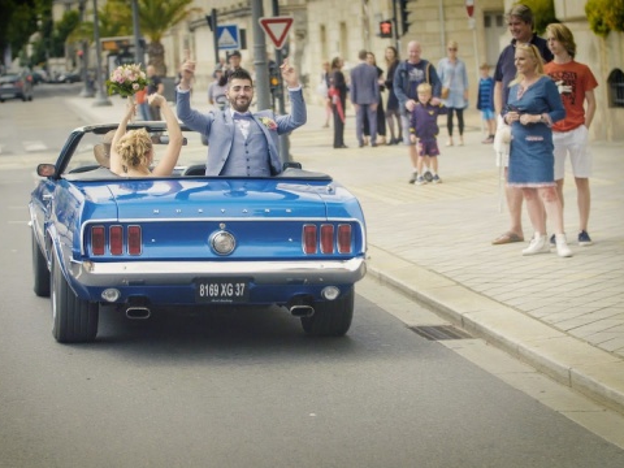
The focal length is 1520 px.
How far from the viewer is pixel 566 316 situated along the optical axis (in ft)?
31.5

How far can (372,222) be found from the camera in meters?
16.0

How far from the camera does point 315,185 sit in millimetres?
9566

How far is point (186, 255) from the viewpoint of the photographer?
8.81 m

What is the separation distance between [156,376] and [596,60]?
18.3 m

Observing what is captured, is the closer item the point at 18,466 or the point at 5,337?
the point at 18,466

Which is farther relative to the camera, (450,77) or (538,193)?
(450,77)

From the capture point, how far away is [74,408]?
760cm

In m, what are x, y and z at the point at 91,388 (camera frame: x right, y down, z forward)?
(-1.19, 0.83, 8.14)

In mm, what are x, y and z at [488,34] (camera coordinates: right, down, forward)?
(5069, -5744, 43863)

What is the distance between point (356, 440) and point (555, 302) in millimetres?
3680

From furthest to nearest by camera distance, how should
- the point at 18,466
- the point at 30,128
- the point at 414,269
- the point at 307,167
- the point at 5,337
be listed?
1. the point at 30,128
2. the point at 307,167
3. the point at 414,269
4. the point at 5,337
5. the point at 18,466

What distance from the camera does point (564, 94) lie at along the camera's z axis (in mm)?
13052

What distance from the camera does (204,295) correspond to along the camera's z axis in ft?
29.0

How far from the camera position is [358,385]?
8.17 m

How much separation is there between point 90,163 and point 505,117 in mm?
3697

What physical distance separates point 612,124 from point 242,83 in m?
15.8

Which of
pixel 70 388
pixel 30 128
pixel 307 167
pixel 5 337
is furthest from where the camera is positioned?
pixel 30 128

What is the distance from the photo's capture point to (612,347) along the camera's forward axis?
852 cm

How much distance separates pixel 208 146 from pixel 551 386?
339cm

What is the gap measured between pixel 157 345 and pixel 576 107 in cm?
518

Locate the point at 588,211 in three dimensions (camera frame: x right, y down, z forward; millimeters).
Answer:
(2379, -196, 13151)
